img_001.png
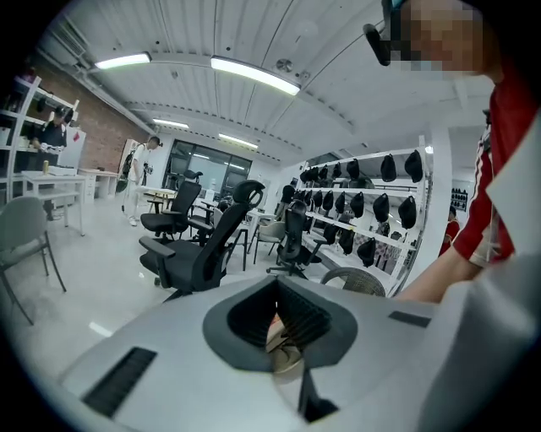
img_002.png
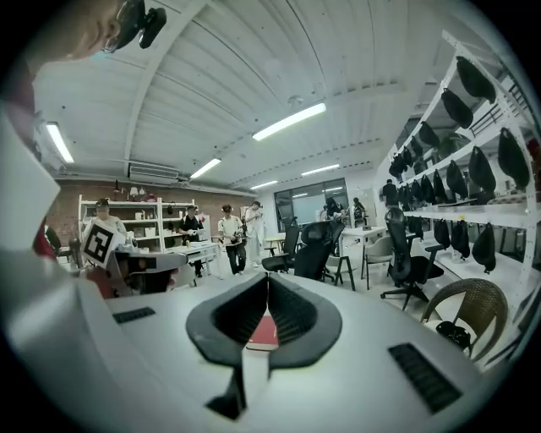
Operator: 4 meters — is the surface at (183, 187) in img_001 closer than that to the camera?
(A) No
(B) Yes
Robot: B
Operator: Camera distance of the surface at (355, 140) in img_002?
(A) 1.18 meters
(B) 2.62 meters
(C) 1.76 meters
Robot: B
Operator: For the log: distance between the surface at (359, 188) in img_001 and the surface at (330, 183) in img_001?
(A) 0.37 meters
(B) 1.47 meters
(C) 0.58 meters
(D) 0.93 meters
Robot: C
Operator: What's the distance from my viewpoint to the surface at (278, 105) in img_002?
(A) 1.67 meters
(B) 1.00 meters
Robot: A
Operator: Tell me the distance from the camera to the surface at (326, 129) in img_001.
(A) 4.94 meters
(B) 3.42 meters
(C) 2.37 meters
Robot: C
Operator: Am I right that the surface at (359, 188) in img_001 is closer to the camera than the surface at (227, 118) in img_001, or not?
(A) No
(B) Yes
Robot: B
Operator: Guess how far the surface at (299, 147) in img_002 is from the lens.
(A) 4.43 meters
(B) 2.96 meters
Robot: B
